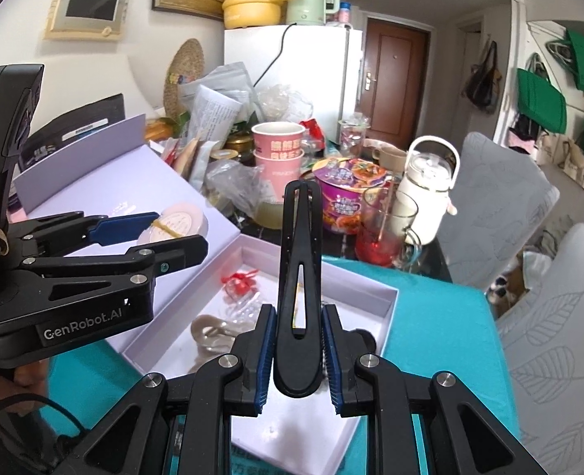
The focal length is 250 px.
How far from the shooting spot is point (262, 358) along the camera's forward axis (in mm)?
81

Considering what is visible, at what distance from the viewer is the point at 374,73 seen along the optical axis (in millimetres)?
2935

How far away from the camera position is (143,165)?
0.320m

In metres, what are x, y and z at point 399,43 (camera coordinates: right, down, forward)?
(1.468, -2.735, 2.556)

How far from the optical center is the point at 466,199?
62.9cm

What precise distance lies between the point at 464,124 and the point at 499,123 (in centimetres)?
86.3

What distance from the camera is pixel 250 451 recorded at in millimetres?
171

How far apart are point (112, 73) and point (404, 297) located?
0.766 meters

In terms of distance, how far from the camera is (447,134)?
239.7cm

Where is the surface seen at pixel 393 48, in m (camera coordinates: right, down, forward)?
(1.397, -2.661, 2.630)

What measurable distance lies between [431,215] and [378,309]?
0.678 feet

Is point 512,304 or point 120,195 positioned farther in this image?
point 512,304

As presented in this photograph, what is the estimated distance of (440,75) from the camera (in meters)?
2.316

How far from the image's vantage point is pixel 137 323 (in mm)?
83

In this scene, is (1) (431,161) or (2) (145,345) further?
(1) (431,161)

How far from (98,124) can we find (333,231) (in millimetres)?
454

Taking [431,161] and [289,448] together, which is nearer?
[289,448]

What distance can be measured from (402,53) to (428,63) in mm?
413

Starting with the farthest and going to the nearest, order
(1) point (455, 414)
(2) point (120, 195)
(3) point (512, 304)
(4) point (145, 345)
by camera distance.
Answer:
(3) point (512, 304) → (2) point (120, 195) → (4) point (145, 345) → (1) point (455, 414)

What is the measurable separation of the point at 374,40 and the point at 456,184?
3287mm

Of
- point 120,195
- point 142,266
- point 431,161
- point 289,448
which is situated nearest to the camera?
point 142,266

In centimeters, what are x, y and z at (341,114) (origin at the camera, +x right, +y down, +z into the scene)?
(18.2, -45.7, 85.7)

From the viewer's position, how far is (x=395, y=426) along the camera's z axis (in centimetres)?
4.7
